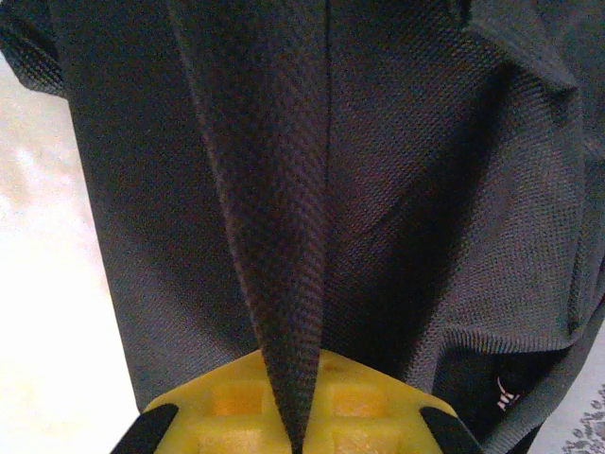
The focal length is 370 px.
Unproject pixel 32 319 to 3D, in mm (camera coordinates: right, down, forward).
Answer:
(-111, 38, 155)

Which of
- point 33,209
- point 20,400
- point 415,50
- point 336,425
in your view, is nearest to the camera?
point 336,425

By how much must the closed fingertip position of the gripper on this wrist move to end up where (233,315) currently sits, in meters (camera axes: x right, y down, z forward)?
(-0.020, -0.009, 0.018)

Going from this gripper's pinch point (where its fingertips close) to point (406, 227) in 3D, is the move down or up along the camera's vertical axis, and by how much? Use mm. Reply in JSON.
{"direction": "up", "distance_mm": 35}

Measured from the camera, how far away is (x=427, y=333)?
0.093 m

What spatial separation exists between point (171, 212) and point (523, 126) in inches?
3.62

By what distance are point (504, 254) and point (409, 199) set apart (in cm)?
2.8

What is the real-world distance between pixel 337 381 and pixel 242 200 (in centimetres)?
4.2

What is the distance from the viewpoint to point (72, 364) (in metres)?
0.171

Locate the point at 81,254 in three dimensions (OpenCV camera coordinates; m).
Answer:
(-0.091, 0.011, 0.157)

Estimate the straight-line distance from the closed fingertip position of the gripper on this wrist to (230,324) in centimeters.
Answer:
2.8

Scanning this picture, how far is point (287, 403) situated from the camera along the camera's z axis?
6.3cm

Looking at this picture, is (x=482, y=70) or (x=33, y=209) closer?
(x=482, y=70)

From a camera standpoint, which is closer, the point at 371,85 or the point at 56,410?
the point at 371,85

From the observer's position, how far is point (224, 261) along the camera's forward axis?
10.9cm

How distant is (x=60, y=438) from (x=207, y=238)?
151 millimetres

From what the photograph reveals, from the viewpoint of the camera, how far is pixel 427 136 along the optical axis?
8.6 centimetres

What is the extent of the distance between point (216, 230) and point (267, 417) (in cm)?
5.9

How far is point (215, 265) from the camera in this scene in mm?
110

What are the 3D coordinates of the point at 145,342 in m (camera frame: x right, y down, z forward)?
(-0.049, 0.036, 0.120)

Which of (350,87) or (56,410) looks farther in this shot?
(56,410)

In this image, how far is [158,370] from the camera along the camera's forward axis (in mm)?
122

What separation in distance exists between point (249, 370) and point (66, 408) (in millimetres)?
152

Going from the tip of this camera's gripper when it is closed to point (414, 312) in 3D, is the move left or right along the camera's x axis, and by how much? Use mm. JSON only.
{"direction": "right", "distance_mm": 29}

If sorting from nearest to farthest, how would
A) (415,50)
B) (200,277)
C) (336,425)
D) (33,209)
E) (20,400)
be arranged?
(336,425), (415,50), (200,277), (33,209), (20,400)

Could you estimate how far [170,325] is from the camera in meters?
0.115

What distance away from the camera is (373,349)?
102 millimetres
